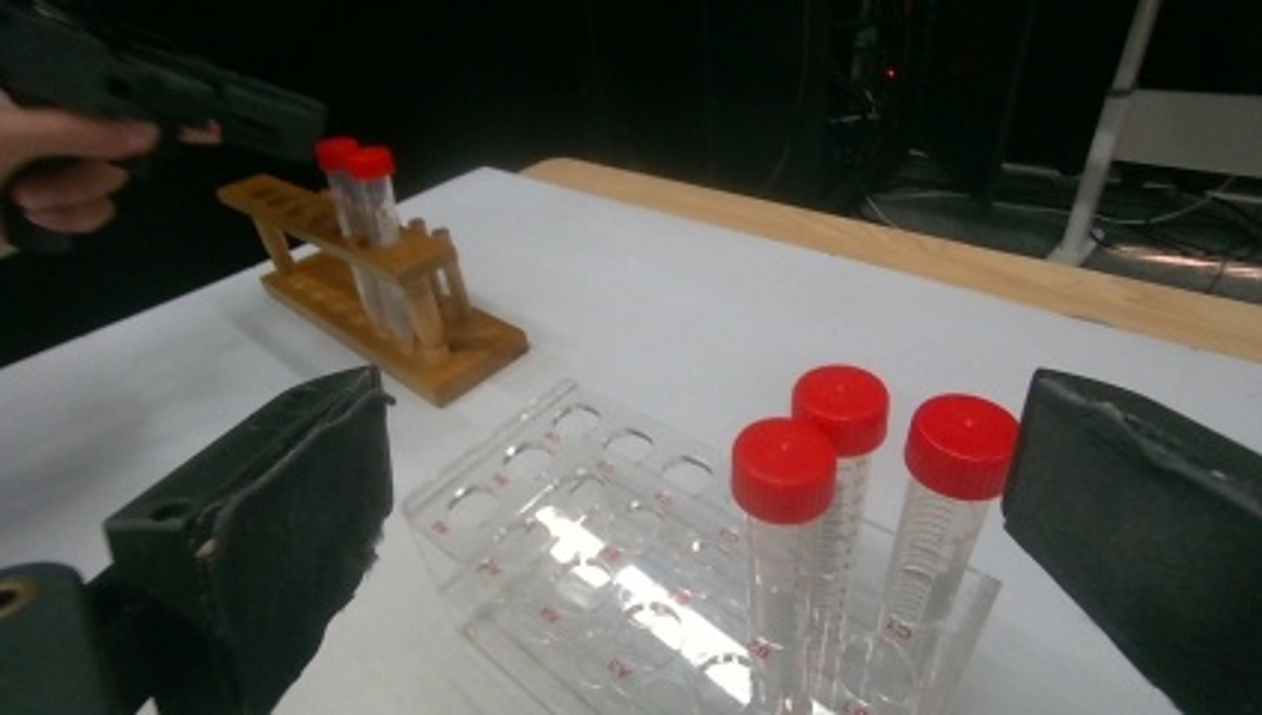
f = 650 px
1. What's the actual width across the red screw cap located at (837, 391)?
21 mm
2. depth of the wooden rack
383 mm
